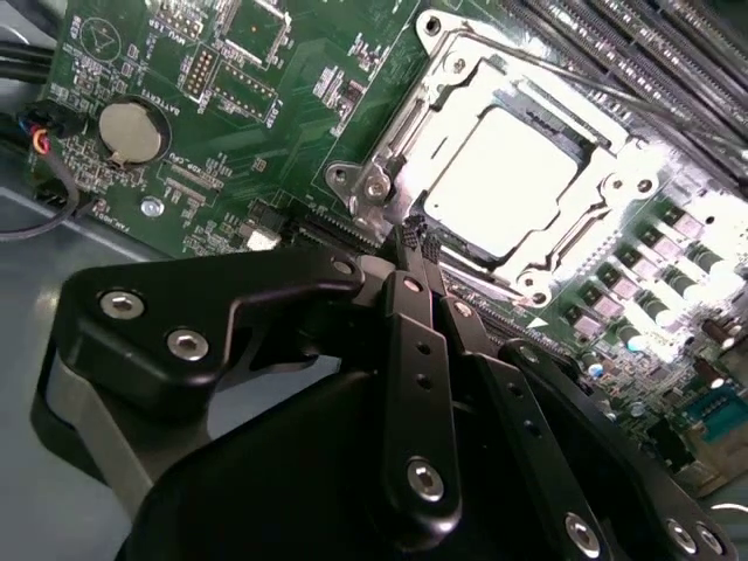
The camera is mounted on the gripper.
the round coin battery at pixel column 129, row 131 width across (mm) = 23
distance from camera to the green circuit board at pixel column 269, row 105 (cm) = 15.2
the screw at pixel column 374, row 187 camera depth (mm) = 160
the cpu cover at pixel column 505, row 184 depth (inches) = 6.2
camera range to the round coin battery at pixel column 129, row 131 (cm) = 15.0
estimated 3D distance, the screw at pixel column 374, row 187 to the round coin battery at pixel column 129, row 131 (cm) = 8.3
